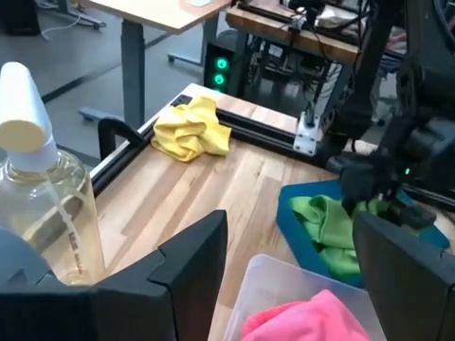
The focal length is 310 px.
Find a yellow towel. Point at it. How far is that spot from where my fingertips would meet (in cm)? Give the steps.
Where the fingertips would meet: at (295, 226), depth: about 11.0 cm
Yellow towel: at (191, 134), depth: about 62.5 cm
Forward = object depth - fingertip depth = 62.5 - 11.0 = 51.5 cm
Right of the fingertips: about -16.2 cm
Down from the fingertips: about -9.9 cm
Total distance = sqrt(forward^2 + right^2 + down^2) = sqrt(51.5^2 + (-16.2)^2 + (-9.9)^2) = 54.9 cm
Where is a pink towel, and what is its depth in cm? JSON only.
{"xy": [318, 320], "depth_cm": 34.4}
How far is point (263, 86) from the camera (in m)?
2.806
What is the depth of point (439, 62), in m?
0.398
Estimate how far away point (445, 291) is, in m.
0.061
